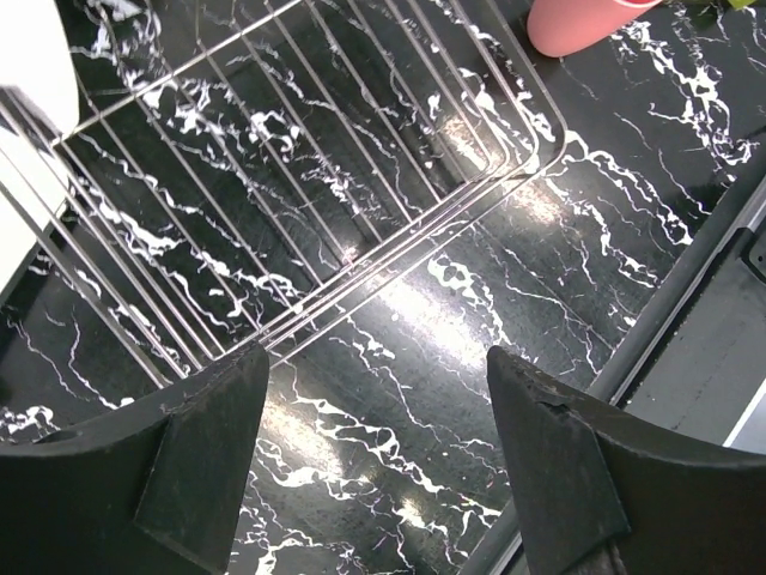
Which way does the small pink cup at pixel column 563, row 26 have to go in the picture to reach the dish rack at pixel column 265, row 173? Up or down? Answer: Down
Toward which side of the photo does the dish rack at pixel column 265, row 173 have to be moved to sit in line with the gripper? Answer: Right
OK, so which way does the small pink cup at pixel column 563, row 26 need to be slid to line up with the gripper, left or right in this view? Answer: Left
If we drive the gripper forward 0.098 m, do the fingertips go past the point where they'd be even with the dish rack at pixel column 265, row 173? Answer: No
